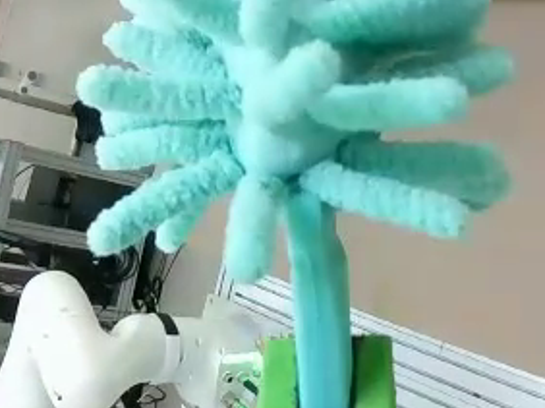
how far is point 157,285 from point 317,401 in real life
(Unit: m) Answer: The Euclidean distance from point 317,401 to point 157,285 measures 2.516 m.
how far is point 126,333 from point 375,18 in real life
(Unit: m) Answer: The Euclidean distance from point 375,18 to point 126,333 measures 0.998 m.
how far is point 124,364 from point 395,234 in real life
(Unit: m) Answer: The Euclidean distance from point 395,234 to point 124,364 measures 0.440 m.
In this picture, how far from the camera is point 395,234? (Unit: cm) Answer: Seen from the camera, point 395,234 lies at a depth of 86.1 cm.
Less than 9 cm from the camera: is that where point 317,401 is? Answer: No
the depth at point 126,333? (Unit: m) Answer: The distance between the lens and point 126,333 is 1.039 m.
